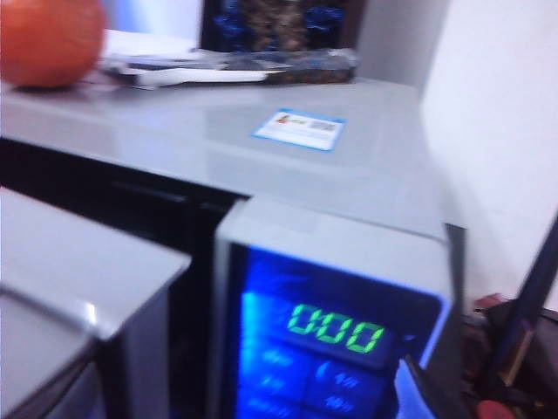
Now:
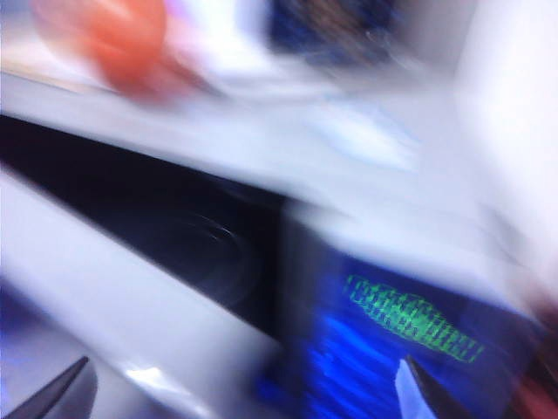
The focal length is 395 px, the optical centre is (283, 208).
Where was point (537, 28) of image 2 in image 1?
[466, 30]
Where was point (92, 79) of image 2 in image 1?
out of view
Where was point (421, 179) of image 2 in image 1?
[343, 172]
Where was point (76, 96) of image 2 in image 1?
out of view
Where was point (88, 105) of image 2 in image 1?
out of view
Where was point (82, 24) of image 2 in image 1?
out of view
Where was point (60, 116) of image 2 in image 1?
out of view
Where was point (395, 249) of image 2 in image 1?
[305, 246]
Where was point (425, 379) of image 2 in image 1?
on the gripper
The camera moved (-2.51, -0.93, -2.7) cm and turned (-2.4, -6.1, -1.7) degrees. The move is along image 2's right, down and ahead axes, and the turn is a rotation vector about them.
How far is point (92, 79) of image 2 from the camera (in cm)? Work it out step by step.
Match in image 1: out of view, so can't triangulate
Depth ≈ 30.2 cm
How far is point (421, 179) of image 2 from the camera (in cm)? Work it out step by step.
Match in image 1: (343, 172)
Lens distortion: small
With the camera's turn undone = (343, 172) rotated by (2.4, 6.1, 1.7) degrees = (389, 157)
Parallax in x = 389 - 421 = -32 px
Pixels from centre = 389 - 283 = 106 px
Depth = (focal length · move right - pixels from centre · move ahead) / parallax = (395 · (-2.51) - 106 · (-2.7)) / (-32) = (-991.45 - (-286.2)) / (-32) = -705.25 / (-32) = 22.0 cm
